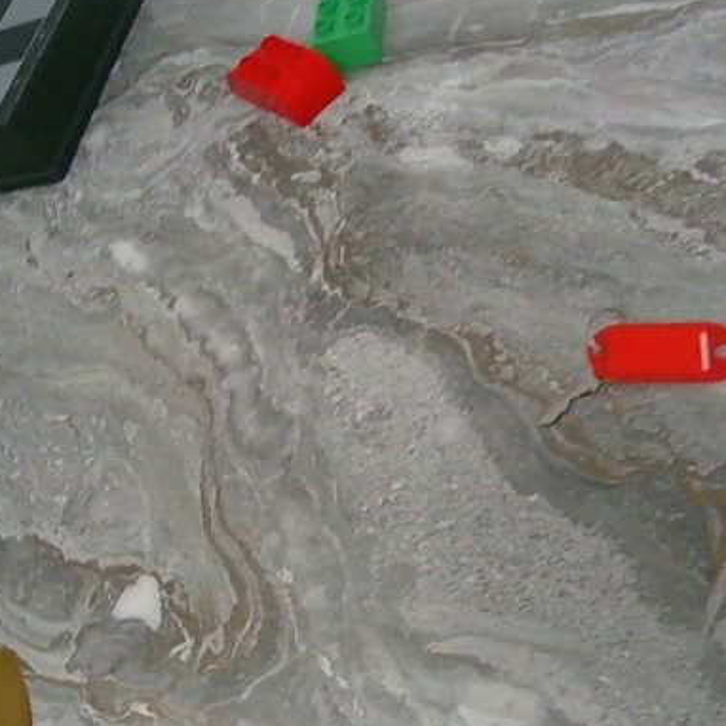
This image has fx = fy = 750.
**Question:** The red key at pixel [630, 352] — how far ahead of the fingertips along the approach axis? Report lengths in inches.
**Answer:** 6.2 inches

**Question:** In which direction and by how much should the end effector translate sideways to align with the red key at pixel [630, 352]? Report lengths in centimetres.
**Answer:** 8.0 centimetres right

